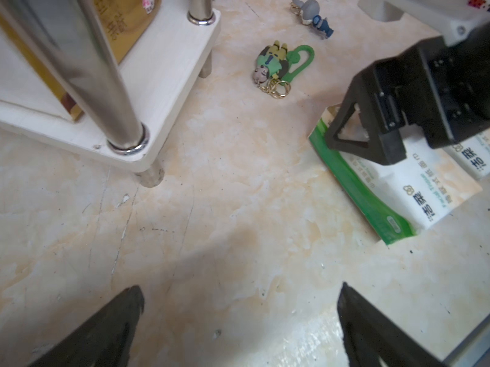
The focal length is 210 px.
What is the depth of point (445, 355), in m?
0.18
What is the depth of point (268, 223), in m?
0.21
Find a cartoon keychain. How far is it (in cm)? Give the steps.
Position in the image: (275, 60)
Endpoints: (262, 51), (296, 75)
Apparent size = √((296 − 262)² + (75 − 51)²) = 42 px
Actual size ≈ 5.7 cm
Distance = focal length × actual size ÷ apparent size = 210 × 5.7 ÷ 42 = 28.5 cm
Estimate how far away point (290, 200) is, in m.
0.22
